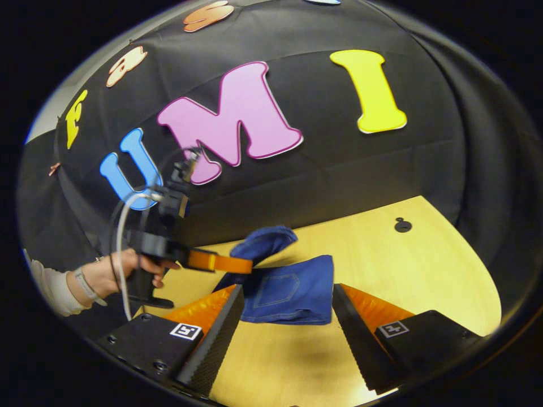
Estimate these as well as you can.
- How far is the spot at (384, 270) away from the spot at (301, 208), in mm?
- 336 millimetres
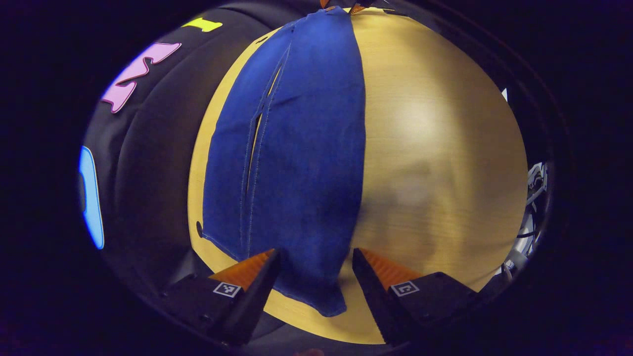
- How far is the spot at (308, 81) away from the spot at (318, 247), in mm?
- 186 millimetres
